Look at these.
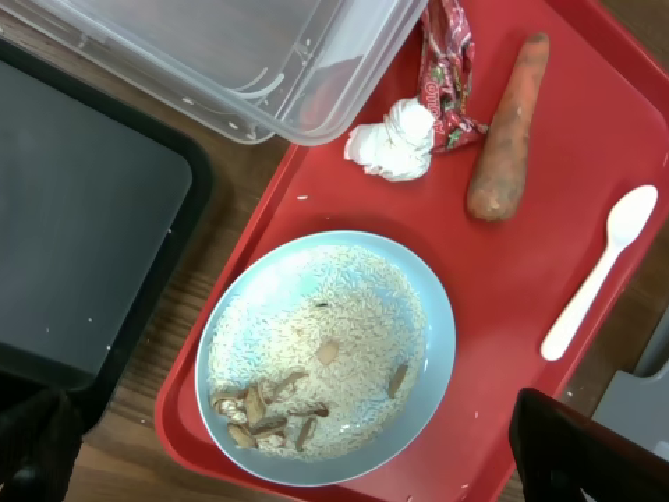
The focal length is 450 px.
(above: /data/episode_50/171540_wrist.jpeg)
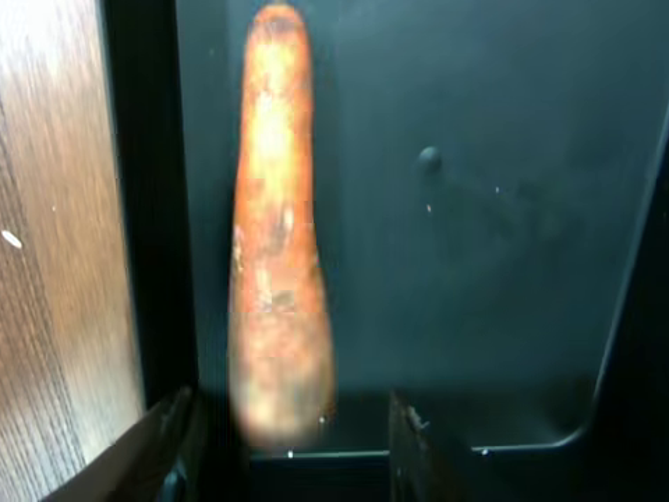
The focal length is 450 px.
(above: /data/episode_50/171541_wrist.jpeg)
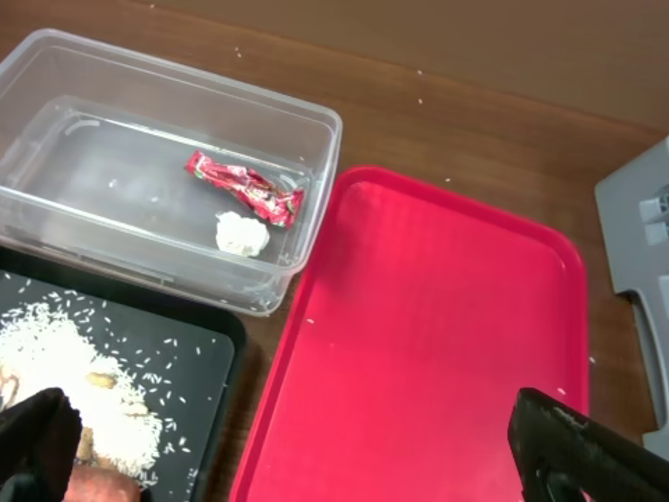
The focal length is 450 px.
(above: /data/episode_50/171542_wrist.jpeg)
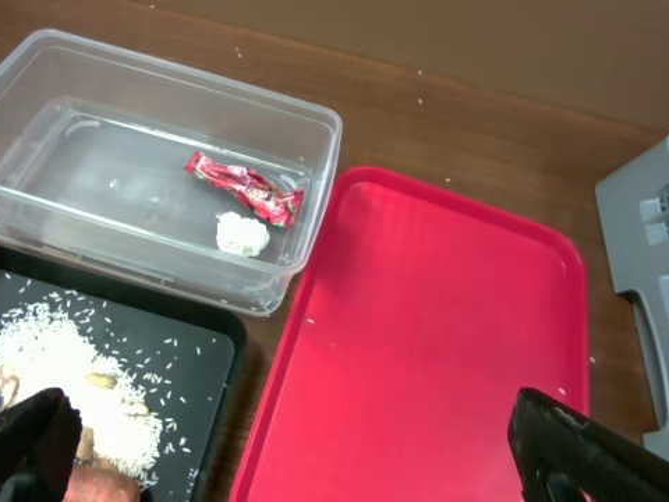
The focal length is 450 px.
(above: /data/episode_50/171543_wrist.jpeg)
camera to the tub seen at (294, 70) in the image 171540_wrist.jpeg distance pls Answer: 27.1 cm
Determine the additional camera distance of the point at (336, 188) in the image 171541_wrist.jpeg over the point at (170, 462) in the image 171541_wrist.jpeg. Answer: 8.4 cm
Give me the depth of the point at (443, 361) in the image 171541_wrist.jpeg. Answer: 18.4 cm
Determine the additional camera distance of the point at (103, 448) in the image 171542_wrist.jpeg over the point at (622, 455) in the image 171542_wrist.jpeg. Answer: 28.4 cm
